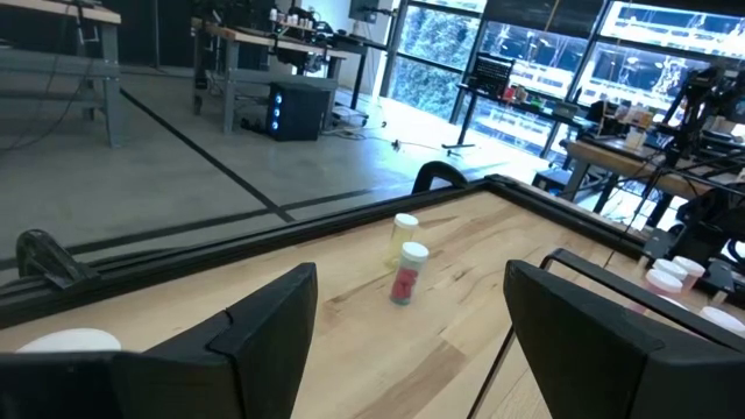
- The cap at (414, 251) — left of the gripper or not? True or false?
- False
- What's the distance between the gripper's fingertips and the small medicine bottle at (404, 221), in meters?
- Roughly 0.316 meters
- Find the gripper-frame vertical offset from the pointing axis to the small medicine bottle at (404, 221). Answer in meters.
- Down 0.100 meters
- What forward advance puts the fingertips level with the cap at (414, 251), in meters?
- Roughly 0.237 meters
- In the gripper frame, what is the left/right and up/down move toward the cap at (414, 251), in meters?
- Right 0.027 meters, down 0.107 meters
